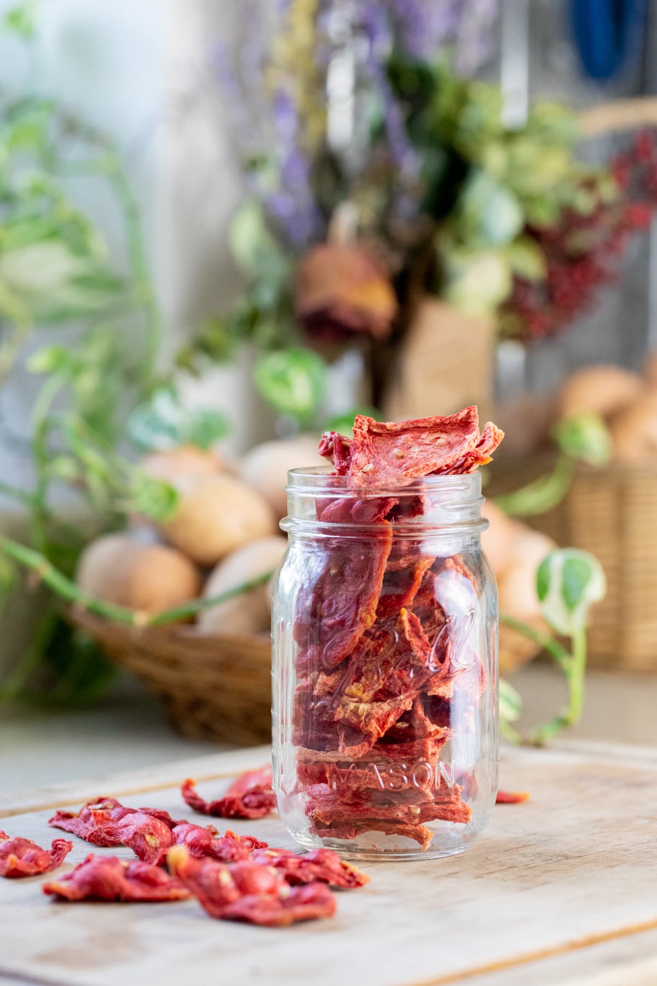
Relative to the camera, is the wicker basket @ (219, 672) nearer than the mason jar threaded neck? True or false? -> False.
Are the camera and the point at (268, 214) separated by more than 200 centimeters? True or false? -> False.
I'd like the distance from the camera to the dried watermelon jerky piece @ (411, 447). Round it. -> 70 centimeters.
Give me the direct distance from the wicker basket @ (219, 672) to the glass mason jar @ (384, 668). Round it. -> 28 centimeters.
Range to the glass mason jar? Round it. -> 68 centimeters.
How far does the point at (309, 803) sit from the mason jar threaded neck @ (363, 495)? Round it. -> 11 centimeters.
